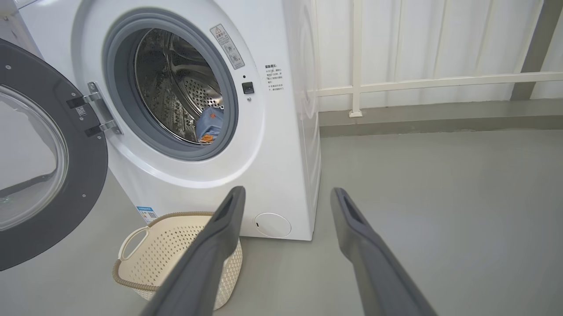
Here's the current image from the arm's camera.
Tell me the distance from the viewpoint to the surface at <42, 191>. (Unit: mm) 458 mm from the camera.
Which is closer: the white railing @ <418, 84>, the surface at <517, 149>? The surface at <517, 149>, I think.
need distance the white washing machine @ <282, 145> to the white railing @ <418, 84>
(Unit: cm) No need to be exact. They're about 97 cm apart.
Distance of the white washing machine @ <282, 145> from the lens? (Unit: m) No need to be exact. Roughly 0.47 m.
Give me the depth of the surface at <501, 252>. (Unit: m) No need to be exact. Depth: 0.50 m.
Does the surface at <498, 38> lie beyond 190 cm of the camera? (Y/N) N
